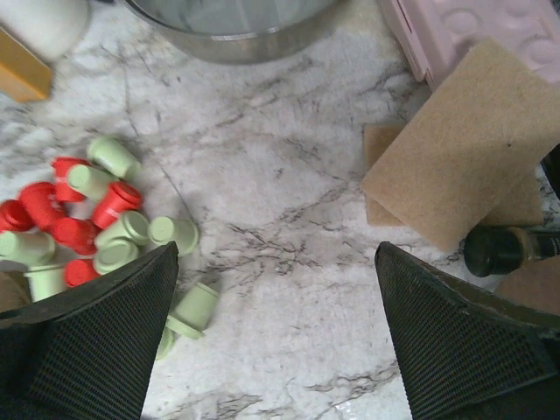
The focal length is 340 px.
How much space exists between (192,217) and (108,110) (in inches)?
6.48

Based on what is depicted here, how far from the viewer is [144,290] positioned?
11.3cm

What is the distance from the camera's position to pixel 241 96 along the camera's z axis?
368 millimetres

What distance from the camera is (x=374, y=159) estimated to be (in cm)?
32.4

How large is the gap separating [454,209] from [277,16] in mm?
292

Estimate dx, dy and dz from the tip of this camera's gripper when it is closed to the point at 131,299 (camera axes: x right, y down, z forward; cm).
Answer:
(-4.0, 0.9, -4.6)

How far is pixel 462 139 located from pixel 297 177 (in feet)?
0.48

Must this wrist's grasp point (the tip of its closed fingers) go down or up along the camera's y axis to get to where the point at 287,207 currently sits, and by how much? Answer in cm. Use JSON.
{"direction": "up", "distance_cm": 2.2}

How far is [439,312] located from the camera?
0.292 feet

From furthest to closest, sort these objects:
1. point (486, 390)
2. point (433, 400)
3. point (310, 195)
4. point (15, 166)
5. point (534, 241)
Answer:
point (15, 166) → point (310, 195) → point (534, 241) → point (433, 400) → point (486, 390)

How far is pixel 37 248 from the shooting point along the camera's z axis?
12.73 inches

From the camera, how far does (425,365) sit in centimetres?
9.8

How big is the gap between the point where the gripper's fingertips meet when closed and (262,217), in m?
0.18

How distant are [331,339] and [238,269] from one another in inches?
4.06

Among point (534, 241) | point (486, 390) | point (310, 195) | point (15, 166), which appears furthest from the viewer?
point (15, 166)

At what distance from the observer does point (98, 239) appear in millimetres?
316

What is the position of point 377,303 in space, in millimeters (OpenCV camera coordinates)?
(84, 80, 300)

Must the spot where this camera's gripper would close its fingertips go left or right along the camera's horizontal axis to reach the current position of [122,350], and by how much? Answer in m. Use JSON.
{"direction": "left", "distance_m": 0.040}

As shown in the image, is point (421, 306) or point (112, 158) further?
point (112, 158)

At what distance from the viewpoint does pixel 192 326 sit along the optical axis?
0.924ft

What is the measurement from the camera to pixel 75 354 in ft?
0.25

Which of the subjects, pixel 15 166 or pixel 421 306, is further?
pixel 15 166

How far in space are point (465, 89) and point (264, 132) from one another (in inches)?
7.25

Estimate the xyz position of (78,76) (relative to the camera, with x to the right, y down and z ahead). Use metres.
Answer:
(-0.239, -0.159, 0.399)

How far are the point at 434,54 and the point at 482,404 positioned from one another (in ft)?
0.97

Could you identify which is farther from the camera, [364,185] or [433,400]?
[364,185]

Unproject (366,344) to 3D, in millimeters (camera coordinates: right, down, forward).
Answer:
(72, 113, 293)
